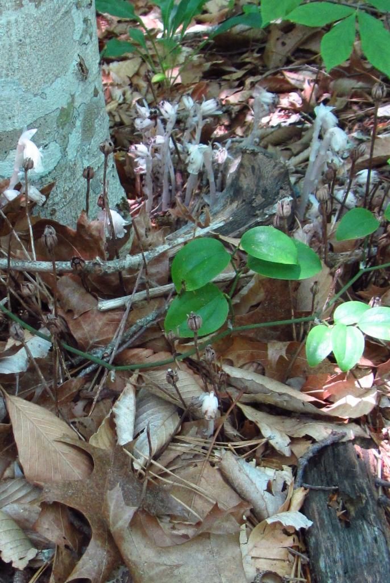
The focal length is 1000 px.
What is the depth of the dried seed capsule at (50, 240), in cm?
87.3
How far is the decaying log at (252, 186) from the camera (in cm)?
110.6
